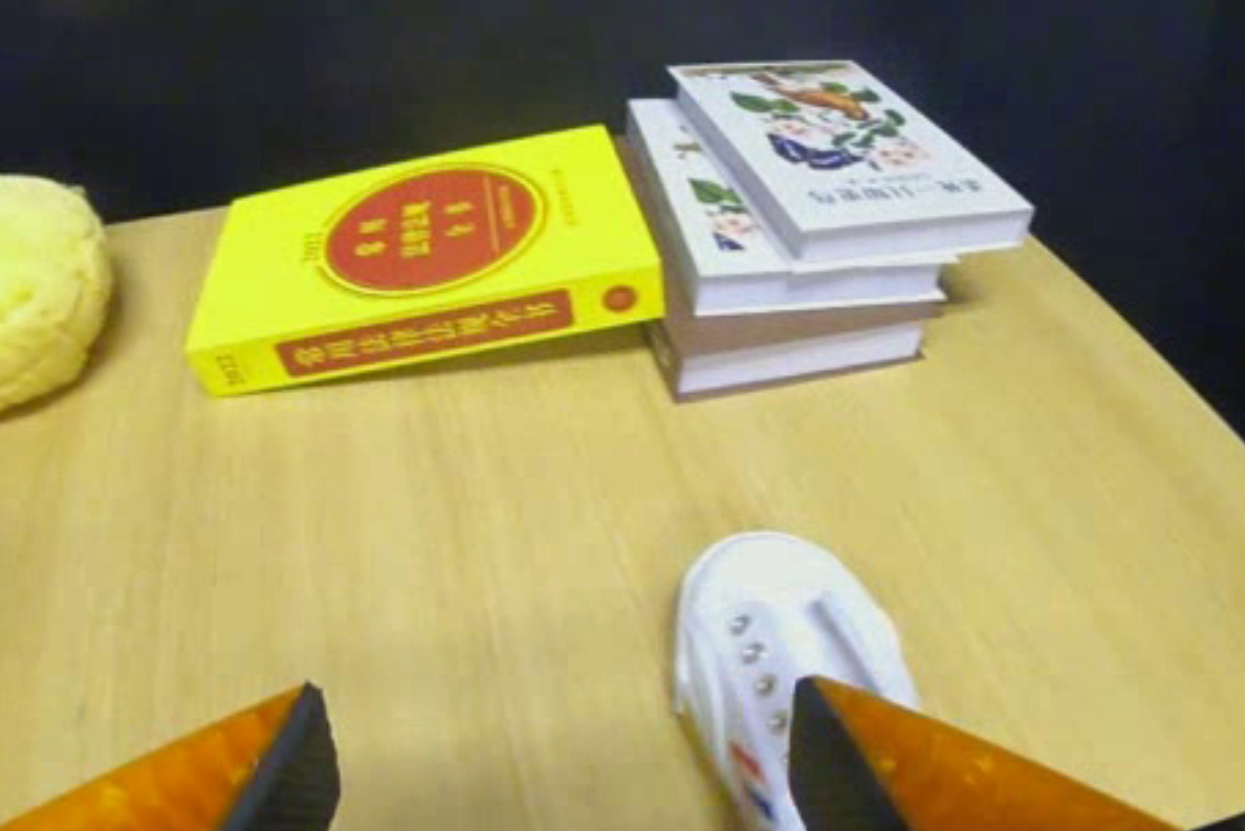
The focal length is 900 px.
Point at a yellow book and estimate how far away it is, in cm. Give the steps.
Pixel: (481, 250)
Edges: (197, 300), (642, 218)
Size in the image = √((642 - 197)² + (300 - 218)²) = 452 px
Real size ≈ 26.5 cm
Distance from the camera = focal length × real size / size in the image = 900 × 26.5 / 452 = 52.8 cm
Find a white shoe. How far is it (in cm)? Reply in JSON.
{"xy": [774, 621], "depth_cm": 29.9}
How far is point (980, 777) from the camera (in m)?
0.10
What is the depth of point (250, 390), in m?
0.49
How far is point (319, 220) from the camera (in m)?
0.55
